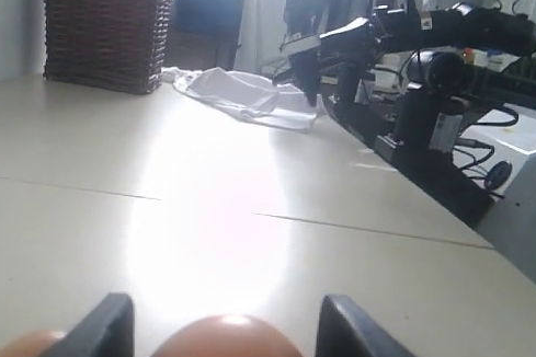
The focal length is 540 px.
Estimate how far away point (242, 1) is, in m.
2.95
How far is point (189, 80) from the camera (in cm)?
134.1
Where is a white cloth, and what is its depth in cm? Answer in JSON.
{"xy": [240, 92], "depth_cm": 123.0}
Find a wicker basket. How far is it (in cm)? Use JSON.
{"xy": [107, 25], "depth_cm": 110.8}
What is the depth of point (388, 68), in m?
1.44
